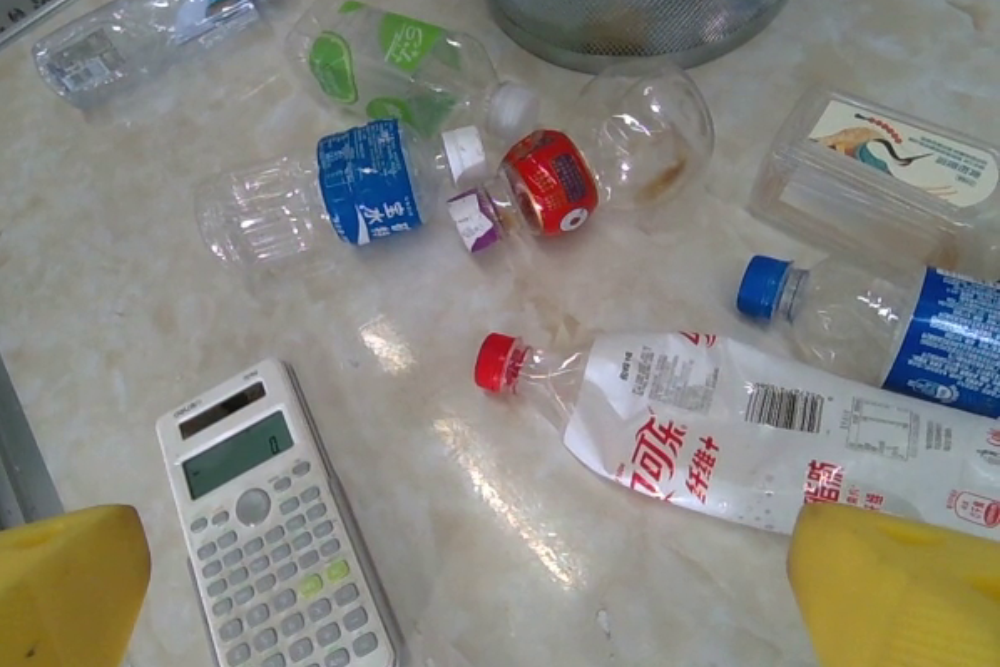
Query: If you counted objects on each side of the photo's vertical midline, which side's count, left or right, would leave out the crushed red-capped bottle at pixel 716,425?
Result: Left.
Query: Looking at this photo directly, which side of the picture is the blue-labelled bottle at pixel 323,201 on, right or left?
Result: Left.
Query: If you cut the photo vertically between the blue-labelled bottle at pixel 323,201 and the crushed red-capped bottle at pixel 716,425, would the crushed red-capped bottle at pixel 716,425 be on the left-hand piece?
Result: No.
